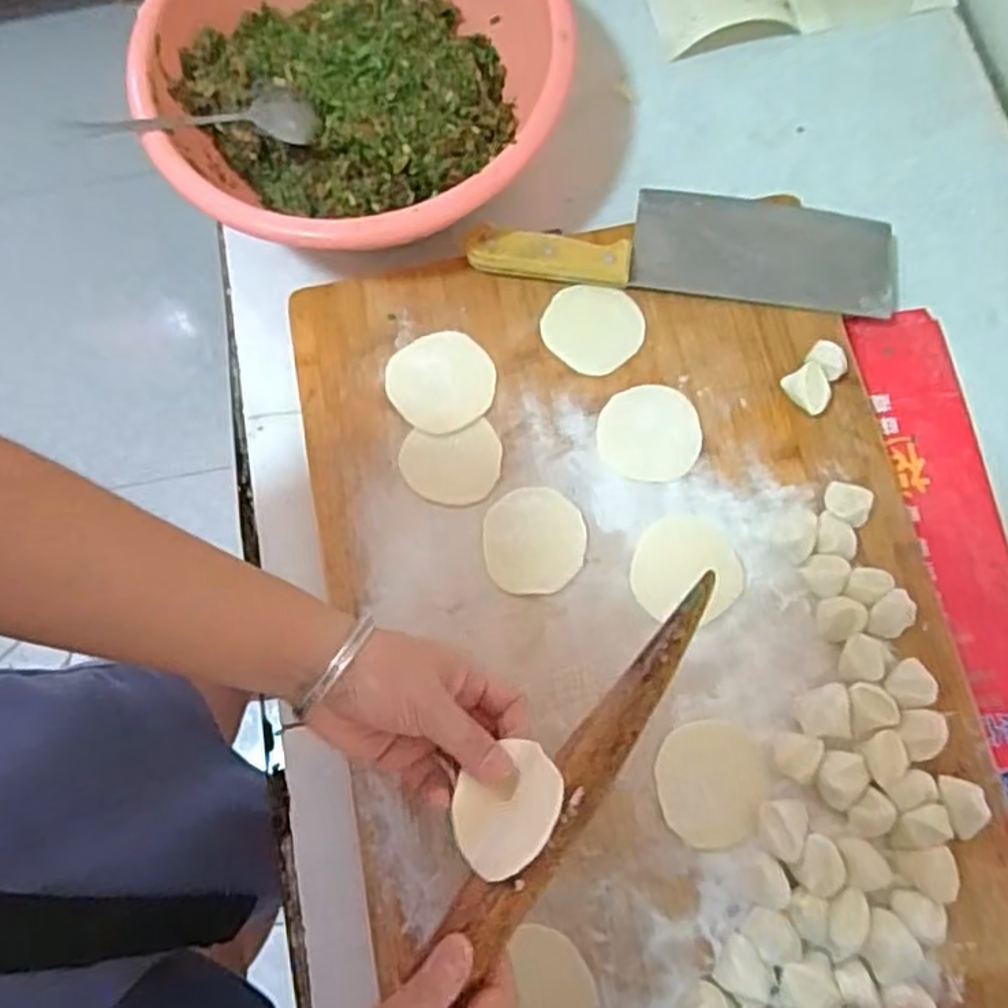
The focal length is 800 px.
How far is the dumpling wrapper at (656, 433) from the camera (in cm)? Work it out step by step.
Edges: (595, 434), (703, 434)
Physical span: about 7.0 cm
Span in pixels = 703 - 595 = 108 px
Depth = focal length * physical span / span in pixels = 800 * 7.0 / 108 = 51.9 cm
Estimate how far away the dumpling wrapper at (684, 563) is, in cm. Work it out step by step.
Edges: (629, 569), (743, 569)
Physical span: about 7.1 cm
Span in pixels = 743 - 629 = 114 px
Depth = focal length * physical span / span in pixels = 800 * 7.1 / 114 = 49.8 cm
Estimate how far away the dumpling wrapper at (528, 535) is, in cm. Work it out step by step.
Edges: (534, 486), (534, 596)
Physical span: about 6.9 cm
Span in pixels = 596 - 486 = 110 px
Depth = focal length * physical span / span in pixels = 800 * 6.9 / 110 = 50.2 cm
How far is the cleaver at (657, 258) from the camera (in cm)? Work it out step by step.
Edges: (478, 236), (898, 285)
Physical span: about 29.0 cm
Span in pixels = sqrt((898 - 478)^2 + (285 - 236)^2) = 423 px
Depth = focal length * physical span / span in pixels = 800 * 29.0 / 423 = 54.8 cm
